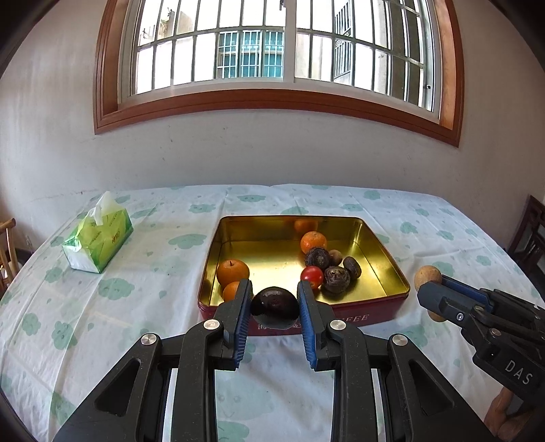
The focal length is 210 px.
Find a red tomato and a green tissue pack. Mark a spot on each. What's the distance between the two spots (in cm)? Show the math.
Red tomato: at (311, 273), depth ~ 25.4 cm
Green tissue pack: at (101, 234), depth ~ 26.7 cm
Gap across the image ~ 34.3 cm
Depth gap = 26.7 - 25.4 = 1.3 cm
Distance = sqrt(gap across the image**2 + depth gap**2) = sqrt(34.3**2 + 1.3**2) = 34.3 cm
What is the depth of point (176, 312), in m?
0.219
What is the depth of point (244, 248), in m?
0.334
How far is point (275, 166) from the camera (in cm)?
67.7
